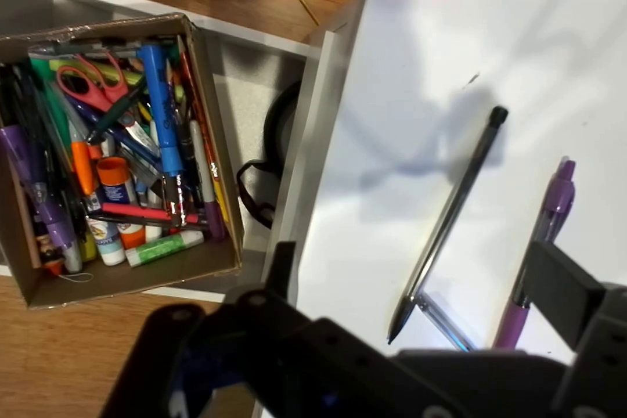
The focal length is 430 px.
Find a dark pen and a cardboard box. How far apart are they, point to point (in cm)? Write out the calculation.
Dark pen: pixel (457, 198), depth ≈ 23.0 cm
Cardboard box: pixel (212, 259), depth ≈ 44.5 cm
Gap across the image ≈ 20.1 cm
Depth gap = 44.5 - 23.0 = 21.5 cm
Total distance = √(gap across the image² + depth gap²) = √(20.1² + 21.5²) = 29.4 cm
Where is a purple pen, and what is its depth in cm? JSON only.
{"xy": [560, 189], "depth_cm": 23.4}
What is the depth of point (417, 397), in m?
0.07
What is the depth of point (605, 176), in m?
0.24
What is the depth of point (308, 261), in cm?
22.8
